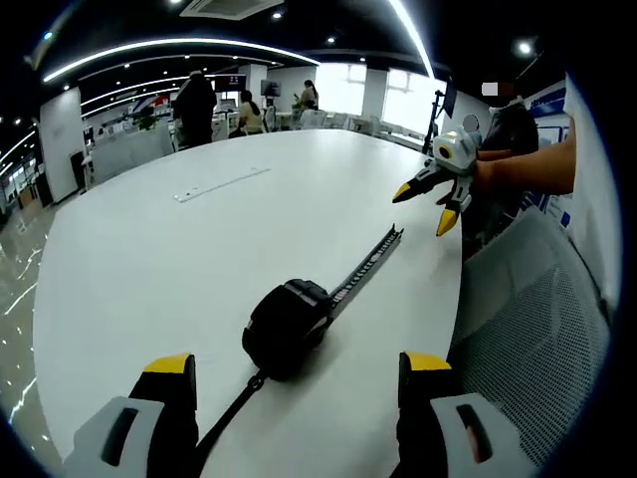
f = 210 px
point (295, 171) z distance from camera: 60.9 cm.
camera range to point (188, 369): 7.4 cm.
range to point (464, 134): 23.9 cm.
